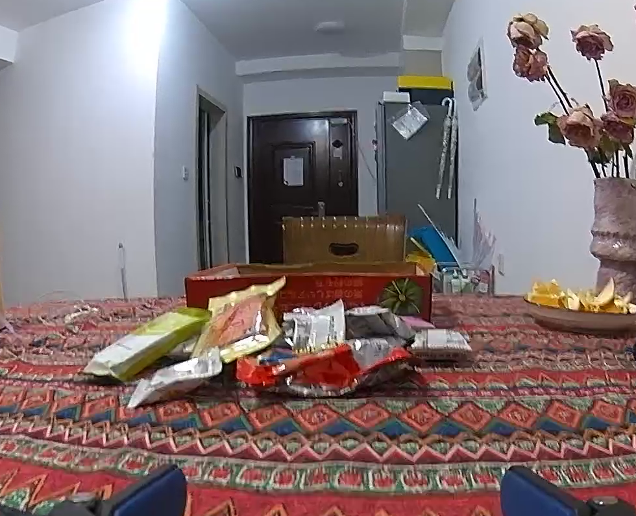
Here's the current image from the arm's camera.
Find which of the open red cardboard box located at [308, 287] and the yellow-orange packet located at [243, 318] lies farther from the camera.

the open red cardboard box

How far off is the silver packet located at [178, 376] from whoever took this picture (mm)?

357 mm

How far does the camera sit from the green packet located at [148, 341] (mm)?

438 mm

Straight-line distance, the open red cardboard box located at [308, 287] to the silver packet located at [178, 376] (mm)?

266 mm

Would point [538, 14] be farther from the viewpoint than the red crinkled packet located at [317, 371]? Reply YES or NO.

YES

What is the distance between the camera and point [620, 485] (mm)?

191 mm

What's the depth of point [48, 157] in this frame (mm)?

3014 mm

